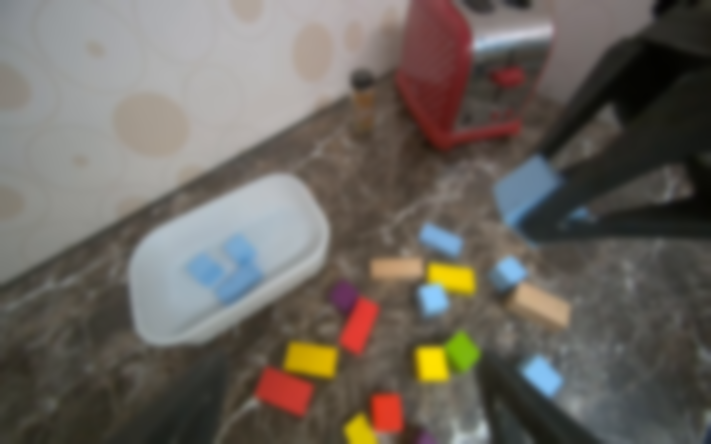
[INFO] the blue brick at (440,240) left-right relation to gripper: Right
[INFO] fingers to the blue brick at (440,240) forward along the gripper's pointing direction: 258 mm
